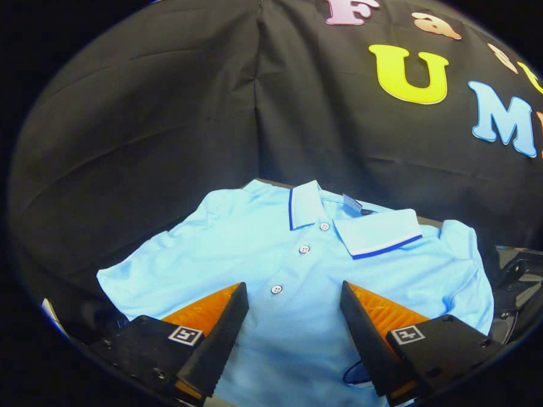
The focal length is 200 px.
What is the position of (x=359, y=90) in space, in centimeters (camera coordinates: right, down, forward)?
(29.9, -48.2, 55.7)

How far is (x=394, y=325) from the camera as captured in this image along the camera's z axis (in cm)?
6.9

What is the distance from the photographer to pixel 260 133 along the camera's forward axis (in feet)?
2.44

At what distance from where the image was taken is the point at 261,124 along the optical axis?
28.35 inches

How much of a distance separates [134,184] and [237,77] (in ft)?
1.76

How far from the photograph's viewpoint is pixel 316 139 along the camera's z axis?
28.21 inches

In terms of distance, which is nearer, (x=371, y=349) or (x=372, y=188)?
(x=371, y=349)

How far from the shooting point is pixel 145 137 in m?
0.47

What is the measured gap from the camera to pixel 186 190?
63.4 centimetres

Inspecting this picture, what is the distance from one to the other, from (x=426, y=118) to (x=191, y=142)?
815mm

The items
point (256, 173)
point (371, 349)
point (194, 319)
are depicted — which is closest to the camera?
point (371, 349)

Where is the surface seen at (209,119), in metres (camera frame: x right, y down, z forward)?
(-0.216, -0.320, 0.591)

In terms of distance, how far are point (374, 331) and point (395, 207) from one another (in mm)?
773

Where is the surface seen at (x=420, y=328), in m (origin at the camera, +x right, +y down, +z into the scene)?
(0.067, 0.068, 0.053)

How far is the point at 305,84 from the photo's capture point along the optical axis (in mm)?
609

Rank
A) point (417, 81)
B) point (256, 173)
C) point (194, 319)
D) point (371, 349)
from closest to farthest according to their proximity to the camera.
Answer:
point (371, 349) < point (194, 319) < point (417, 81) < point (256, 173)

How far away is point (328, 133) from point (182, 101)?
0.54 metres

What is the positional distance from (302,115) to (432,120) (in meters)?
0.49

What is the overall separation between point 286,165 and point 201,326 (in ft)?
2.53

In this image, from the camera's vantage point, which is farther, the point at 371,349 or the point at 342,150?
the point at 342,150

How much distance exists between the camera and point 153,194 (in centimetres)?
54.9

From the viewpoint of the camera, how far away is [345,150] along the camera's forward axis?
70.1cm

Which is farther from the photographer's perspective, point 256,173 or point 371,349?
point 256,173
